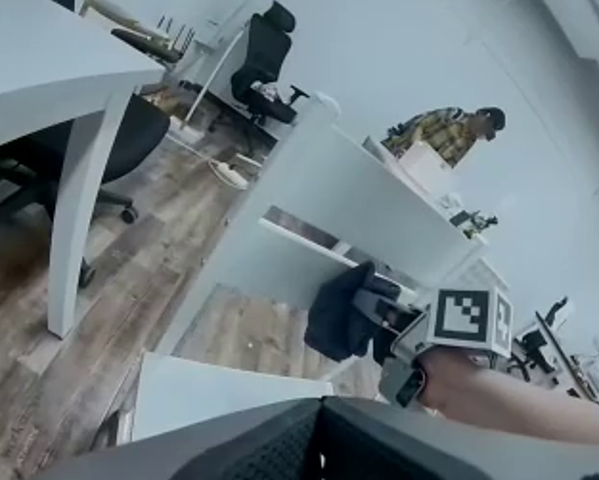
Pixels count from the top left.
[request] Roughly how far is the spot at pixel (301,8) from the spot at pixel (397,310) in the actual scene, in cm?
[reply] Somewhere around 280.9 centimeters.
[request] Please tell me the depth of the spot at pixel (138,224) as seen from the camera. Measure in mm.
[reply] Roughly 1132 millimeters.
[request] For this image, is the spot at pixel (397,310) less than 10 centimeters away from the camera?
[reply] no
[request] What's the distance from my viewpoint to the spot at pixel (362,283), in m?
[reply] The camera is 0.376 meters from the spot at pixel (362,283).
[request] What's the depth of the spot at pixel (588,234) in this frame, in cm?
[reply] It's roughly 284.6 centimeters from the lens.
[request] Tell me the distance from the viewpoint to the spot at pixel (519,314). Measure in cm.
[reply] That's 353.8 centimeters.
